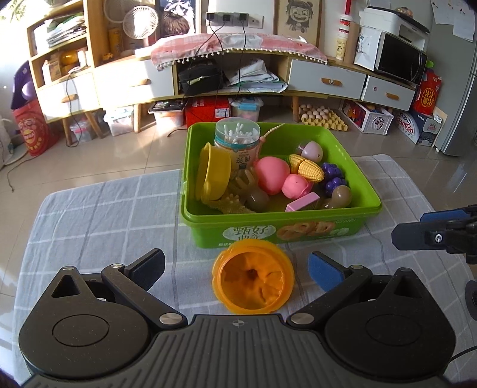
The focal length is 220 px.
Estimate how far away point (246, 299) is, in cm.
22.0
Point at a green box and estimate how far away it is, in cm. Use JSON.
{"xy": [214, 229], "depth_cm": 23.8}
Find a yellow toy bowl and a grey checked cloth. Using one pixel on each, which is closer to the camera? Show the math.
Yellow toy bowl: at (252, 274), depth ≈ 23.5 cm
Grey checked cloth: at (88, 228), depth ≈ 27.9 cm
Depths: 23.5 < 27.9
Answer: yellow toy bowl
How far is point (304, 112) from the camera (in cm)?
121.9
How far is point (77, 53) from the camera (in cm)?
73.9
